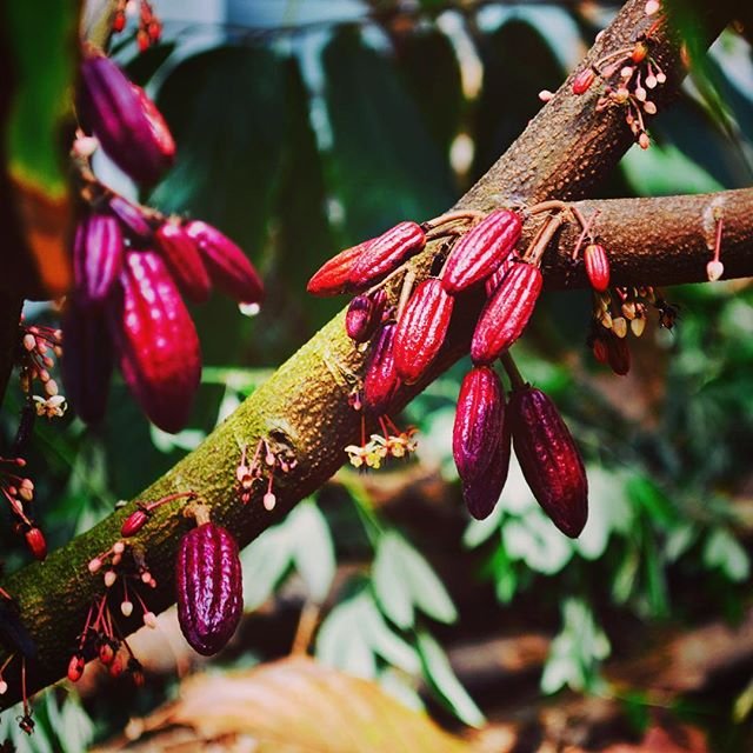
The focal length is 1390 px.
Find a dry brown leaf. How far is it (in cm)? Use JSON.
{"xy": [285, 714], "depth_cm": 90.3}
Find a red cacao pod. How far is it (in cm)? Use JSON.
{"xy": [155, 341], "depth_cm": 54.3}
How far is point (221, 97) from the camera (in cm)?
119.5
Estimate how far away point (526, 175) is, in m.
0.66
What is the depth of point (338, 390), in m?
0.67
